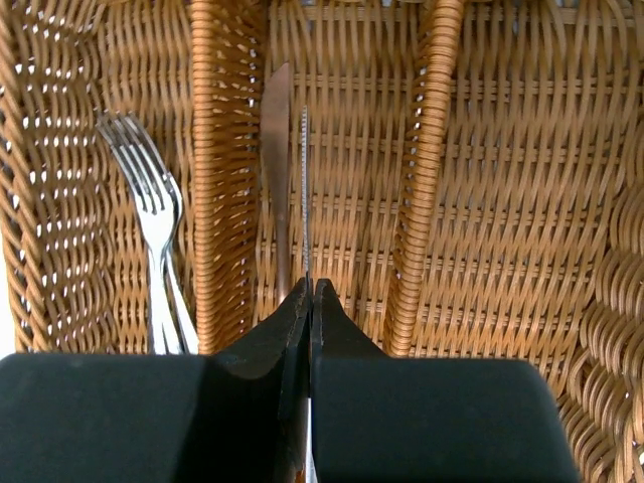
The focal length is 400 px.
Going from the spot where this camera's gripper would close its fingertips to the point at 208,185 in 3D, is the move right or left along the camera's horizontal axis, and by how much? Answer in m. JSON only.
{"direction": "left", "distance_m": 0.044}

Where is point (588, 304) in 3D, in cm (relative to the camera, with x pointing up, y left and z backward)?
(-3.2, -12.5, -18.9)

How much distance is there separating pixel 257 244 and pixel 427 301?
0.315 ft

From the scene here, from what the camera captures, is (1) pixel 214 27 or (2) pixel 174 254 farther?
(2) pixel 174 254

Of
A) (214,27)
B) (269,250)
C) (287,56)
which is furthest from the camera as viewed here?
(269,250)

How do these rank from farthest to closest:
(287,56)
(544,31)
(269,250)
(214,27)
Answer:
(269,250) → (287,56) → (544,31) → (214,27)

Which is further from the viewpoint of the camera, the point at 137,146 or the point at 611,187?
the point at 137,146

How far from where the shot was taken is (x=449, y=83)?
0.14 metres

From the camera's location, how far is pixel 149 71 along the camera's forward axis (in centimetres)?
20.5

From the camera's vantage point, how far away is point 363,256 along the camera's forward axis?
0.683 ft

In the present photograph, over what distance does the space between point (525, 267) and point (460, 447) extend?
185 mm

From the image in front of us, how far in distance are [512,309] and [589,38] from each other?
12.5 centimetres

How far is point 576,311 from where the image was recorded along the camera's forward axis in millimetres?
190

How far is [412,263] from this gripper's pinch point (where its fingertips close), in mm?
38

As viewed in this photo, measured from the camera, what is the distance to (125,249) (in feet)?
0.77

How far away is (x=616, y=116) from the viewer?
0.17 metres

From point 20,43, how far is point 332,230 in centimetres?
16.4

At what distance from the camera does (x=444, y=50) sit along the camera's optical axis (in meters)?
0.13

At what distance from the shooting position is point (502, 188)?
18.5 cm

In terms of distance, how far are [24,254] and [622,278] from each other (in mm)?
273

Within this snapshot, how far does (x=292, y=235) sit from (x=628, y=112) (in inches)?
6.43

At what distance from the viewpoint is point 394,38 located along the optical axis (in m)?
0.18

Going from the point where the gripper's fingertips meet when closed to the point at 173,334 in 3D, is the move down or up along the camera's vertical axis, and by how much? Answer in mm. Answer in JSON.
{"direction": "down", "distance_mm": 38}

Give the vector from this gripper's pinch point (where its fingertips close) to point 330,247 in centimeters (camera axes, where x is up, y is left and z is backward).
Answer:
(1.5, -0.6, -6.1)

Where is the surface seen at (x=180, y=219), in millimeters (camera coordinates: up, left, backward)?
(11, 85, -222)

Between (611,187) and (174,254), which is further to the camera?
(174,254)

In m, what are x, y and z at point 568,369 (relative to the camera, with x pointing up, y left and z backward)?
(-0.066, -0.119, -0.196)
